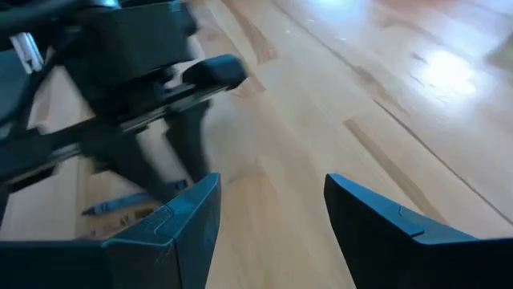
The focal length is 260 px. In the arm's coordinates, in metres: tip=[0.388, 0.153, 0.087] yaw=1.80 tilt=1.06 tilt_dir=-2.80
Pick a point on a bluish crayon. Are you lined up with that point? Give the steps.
Bluish crayon: at (120, 204)
Going straight down, the gripper lands at: (297, 256)
Gap right in the picture ≈ -0.145 m
Gap up in the picture ≈ 0.047 m
Picture right, in the arm's axes = (cos(yaw), sin(yaw)) = (cos(1.80), sin(1.80)) = (-0.227, 0.974)
Picture up, in the arm's axes = (-sin(yaw), cos(yaw)) = (-0.974, -0.227)
Move = gap right × picture right + gap up × picture up = -0.145 × (-0.227, 0.974) + 0.047 × (-0.974, -0.227) = (-0.013, -0.152) m
Goal = tip + move = (0.388, 0.153) + (-0.013, -0.152) = (0.375, 0.001) m
Length of the move = √((-0.013)² + (-0.152)²) = 0.153 m
Lined up (within 0.02 m)? 0.153 ≥ 0.02, so no
